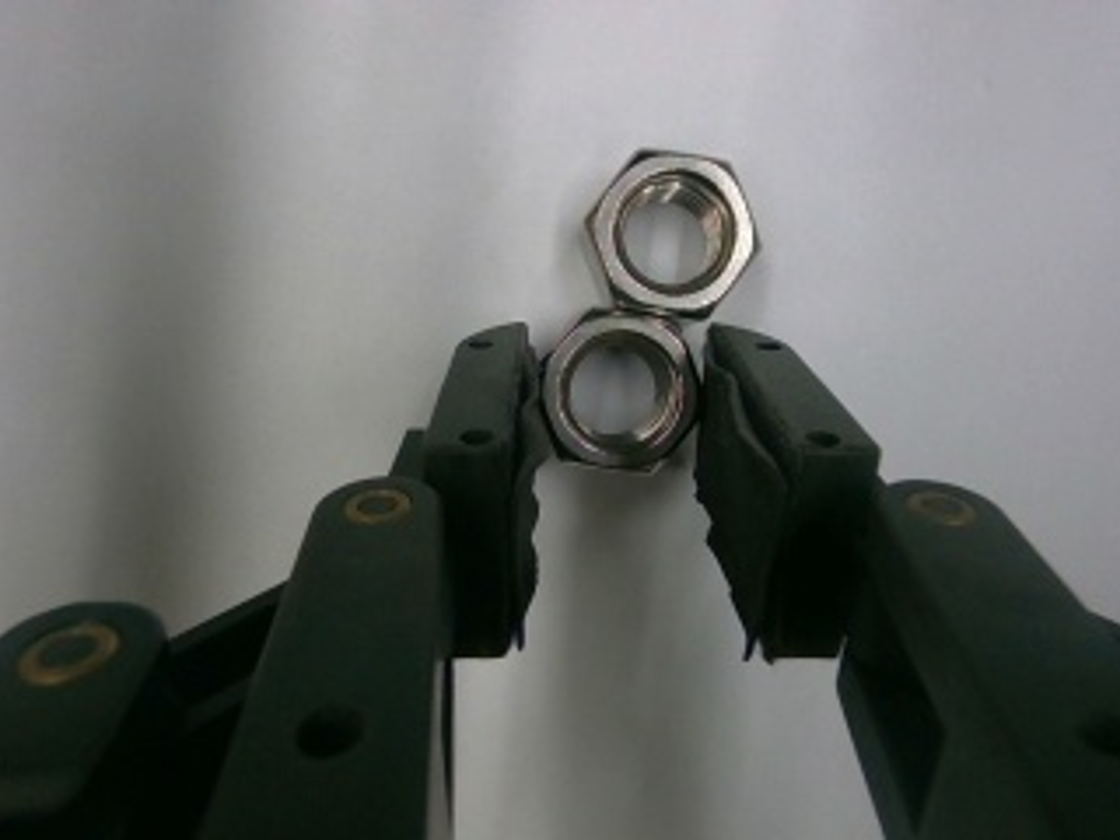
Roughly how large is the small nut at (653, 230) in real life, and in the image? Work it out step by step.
Physical span ~ 2.3 cm
Opposite edges: (586, 221), (756, 245)
Span in the image = sqrt((756 - 586)**2 + (245 - 221)**2) = 172 px
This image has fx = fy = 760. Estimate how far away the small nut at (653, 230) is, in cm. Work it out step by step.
Depth = focal length * physical span / span in the image = 760 * 2.3 / 172 = 10.2 cm
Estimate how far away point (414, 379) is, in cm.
11.2
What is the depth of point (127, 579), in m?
0.113
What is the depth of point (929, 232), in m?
0.113
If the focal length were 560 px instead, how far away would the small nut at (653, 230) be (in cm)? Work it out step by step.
Depth = focal length * physical span / span in the image = 560 * 2.3 / 172 = 7.5 cm
